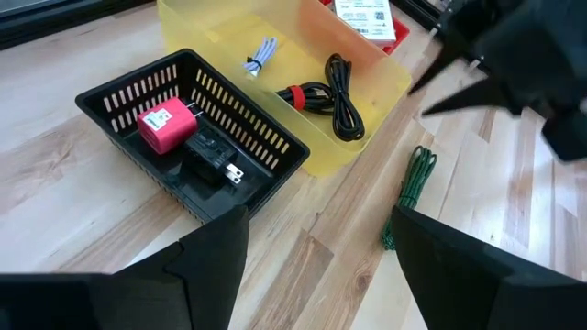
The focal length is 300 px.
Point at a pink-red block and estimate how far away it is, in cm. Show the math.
Location: (165, 127)
Opposite edges: (145, 140), (188, 107)
Span in pixels = sqrt((188 - 145)^2 + (140 - 107)^2) = 54 px
True span ≈ 4.7 cm
Depth = focal length * true span / span in pixels = 300 * 4.7 / 54 = 26.1 cm
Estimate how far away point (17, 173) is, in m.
0.226
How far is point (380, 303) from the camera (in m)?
0.279
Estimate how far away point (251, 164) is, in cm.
30.4
